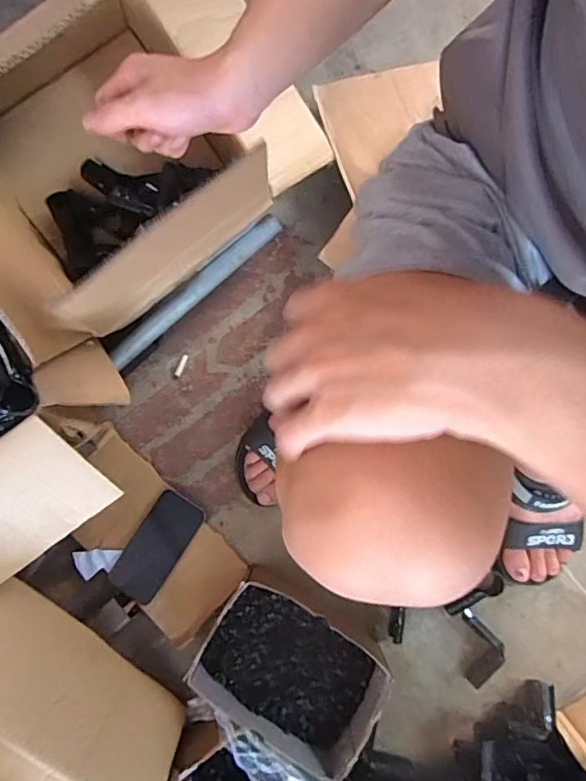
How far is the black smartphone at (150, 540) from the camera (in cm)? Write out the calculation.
Edge pixels: (188, 499), (125, 595)
Actual size across the line of sight ≈ 15.7 cm
Size in the image = √((188 - 125)² + (595 - 499)²) = 115 px
Focal length ≈ 510 px
Depth = focal length · actual size / size in the image = 510 · 15.7 / 115 = 69.6 cm
